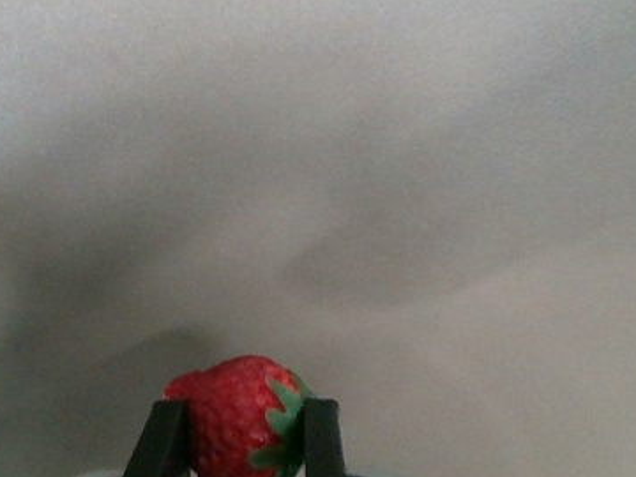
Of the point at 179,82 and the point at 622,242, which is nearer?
the point at 179,82

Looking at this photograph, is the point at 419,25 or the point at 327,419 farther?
the point at 419,25

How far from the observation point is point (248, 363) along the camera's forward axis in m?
0.160

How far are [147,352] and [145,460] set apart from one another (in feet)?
0.299

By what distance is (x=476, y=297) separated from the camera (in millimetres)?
222

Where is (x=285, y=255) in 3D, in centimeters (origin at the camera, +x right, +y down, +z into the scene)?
(-1.0, 0.5, 21.1)

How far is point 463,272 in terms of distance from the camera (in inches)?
8.59

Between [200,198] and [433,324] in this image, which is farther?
[433,324]

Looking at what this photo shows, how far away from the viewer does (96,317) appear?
21.5 centimetres

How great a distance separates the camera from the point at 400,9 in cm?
18.4

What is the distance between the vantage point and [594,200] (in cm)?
21.1

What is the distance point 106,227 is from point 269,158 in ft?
0.175

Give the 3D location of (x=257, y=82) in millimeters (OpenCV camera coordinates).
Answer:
(-17, -44, 189)

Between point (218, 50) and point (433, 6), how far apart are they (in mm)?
60

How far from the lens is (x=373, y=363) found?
0.229 meters

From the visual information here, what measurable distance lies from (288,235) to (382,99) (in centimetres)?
5.0

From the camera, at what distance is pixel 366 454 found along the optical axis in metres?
0.245

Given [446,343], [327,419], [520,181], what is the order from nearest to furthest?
[327,419] < [520,181] < [446,343]

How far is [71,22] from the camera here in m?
0.179

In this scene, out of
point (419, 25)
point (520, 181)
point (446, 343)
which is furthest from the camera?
point (446, 343)

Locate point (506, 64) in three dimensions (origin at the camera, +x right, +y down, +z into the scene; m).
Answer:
(0.053, -0.049, 0.192)
